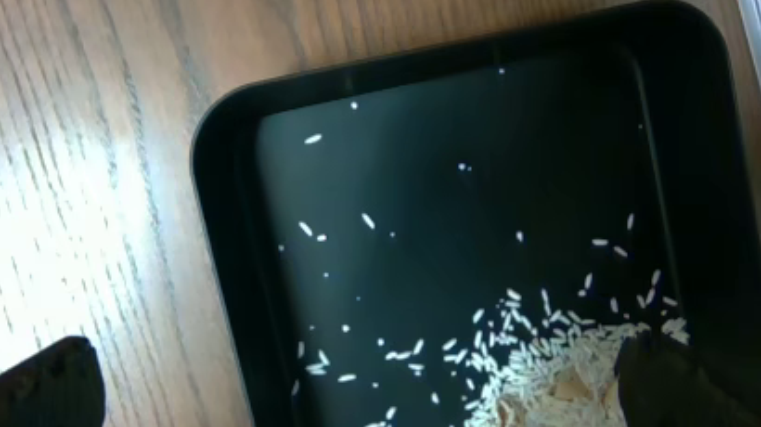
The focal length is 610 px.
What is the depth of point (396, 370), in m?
0.24
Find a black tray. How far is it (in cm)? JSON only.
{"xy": [581, 106], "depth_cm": 24.5}
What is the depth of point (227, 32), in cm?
23.5
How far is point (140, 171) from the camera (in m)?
0.23
